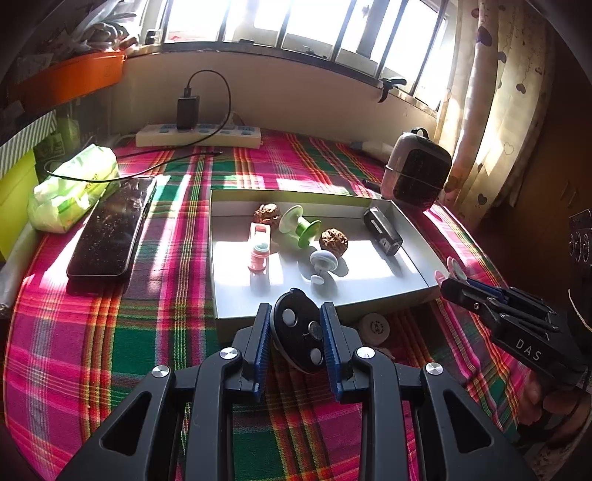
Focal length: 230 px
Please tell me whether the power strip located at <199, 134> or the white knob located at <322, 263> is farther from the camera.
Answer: The power strip, I'd say.
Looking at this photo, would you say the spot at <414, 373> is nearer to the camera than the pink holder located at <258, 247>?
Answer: yes
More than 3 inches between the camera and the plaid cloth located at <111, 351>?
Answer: yes
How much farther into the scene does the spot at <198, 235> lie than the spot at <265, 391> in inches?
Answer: Close to 3.3 inches.
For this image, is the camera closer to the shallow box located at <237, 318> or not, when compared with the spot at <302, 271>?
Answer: yes
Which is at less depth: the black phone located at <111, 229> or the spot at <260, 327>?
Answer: The spot at <260, 327> is nearer.
